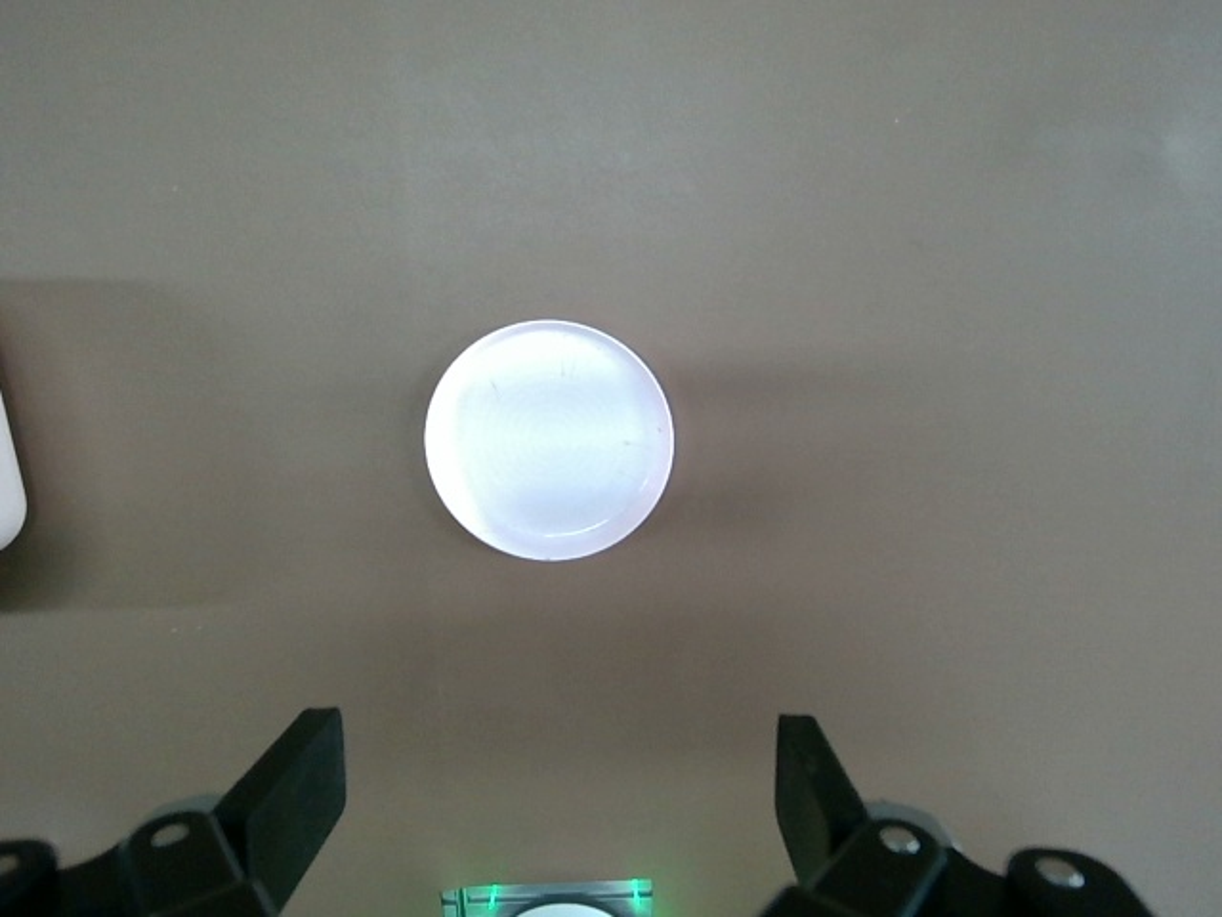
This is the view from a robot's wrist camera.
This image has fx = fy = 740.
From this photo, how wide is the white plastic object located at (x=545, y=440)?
0.19 m
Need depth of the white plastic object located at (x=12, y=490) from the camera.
0.54 m
